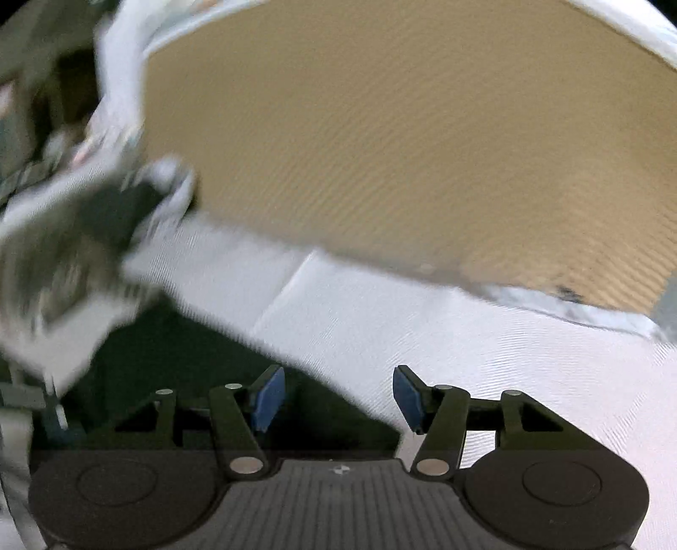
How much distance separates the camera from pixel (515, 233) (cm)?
31.8 cm.

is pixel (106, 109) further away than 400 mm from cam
Yep.

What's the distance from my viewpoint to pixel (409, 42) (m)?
0.285 m.

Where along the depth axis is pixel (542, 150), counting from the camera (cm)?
27.3 cm.

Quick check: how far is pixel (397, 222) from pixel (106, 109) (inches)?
35.3 in.

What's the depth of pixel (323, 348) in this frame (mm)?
309 mm.

